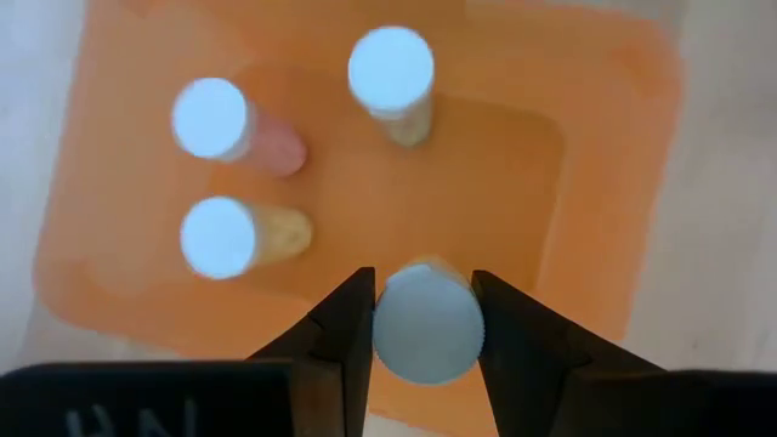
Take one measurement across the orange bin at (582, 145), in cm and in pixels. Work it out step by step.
True size ≈ 29.8 cm
Edge pixels: (55, 179), (659, 179)
Size in the image = 659 - 55 = 604 px
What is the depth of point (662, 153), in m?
0.17
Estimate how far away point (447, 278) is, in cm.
9.1
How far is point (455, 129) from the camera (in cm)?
18.0
